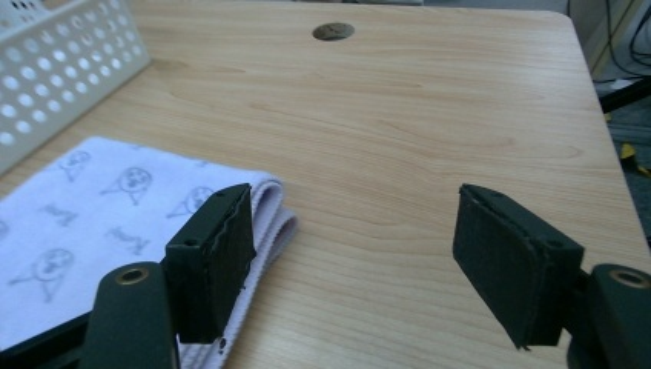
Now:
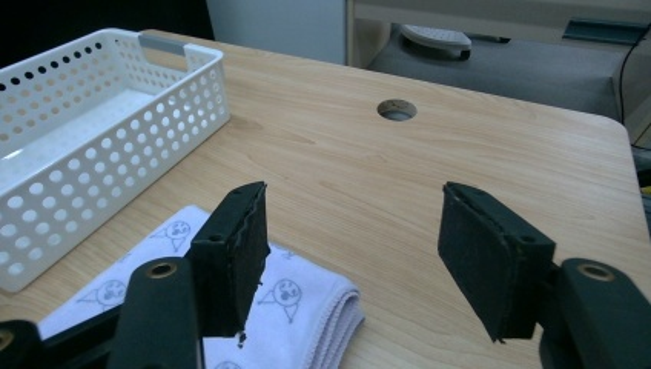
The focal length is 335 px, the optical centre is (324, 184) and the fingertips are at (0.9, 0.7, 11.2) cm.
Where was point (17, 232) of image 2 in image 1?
out of view
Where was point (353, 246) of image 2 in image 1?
[287, 158]
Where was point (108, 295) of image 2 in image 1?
out of view
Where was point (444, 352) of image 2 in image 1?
[391, 242]
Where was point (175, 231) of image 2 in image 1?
[72, 161]
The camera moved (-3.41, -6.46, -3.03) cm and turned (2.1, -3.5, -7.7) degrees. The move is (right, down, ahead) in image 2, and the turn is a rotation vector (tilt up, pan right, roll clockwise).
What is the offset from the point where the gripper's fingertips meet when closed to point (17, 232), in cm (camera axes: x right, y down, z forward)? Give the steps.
Same point in image 1: out of view, so can't triangulate
Depth by eye: about 24.3 cm
Right of the camera: about -22.5 cm
Down from the camera: about 3.6 cm
From the fingertips = (right, down, depth) - fingertips = (-22.5, 3.6, 24.3) - (0.9, 0.7, 11.2) = (-23.4, 2.9, 13.1) cm
If I closed now, would that point be between the fingertips? no
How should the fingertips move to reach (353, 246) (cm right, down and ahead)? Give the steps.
Same point in image 1: (287, 158)
Lens distortion: small
Corrected for the turn = (287, 158) rotated by (-2.1, 3.5, 7.7) degrees = (311, 167)
Shift in y = 167 - 246 = -79 px
Pixels from centre = 167 - 184 = -17 px
Depth = (focal length * move down - pixels from centre * move ahead) / shift = (335 * (-6.46) - (-17) * (-3.03)) / (-79) = (-2164.1 - 51.51) / (-79) = -2215.61 / (-79) = 28.0 cm
Right of the camera = (x - centre x) * depth / focal length = (353 - 324) * 28.0 / 335 = 2.4 cm
Down from the camera = (y - centre y) * depth / focal length = (246 - 184) * 28.0 / 335 = 5.2 cm
From the fingertips = (right, down, depth) - fingertips = (2.4, 5.2, 28.0) - (0.9, 0.7, 11.2) = (1.5, 4.5, 16.8) cm
If I closed now, would that point be between the fingertips? no
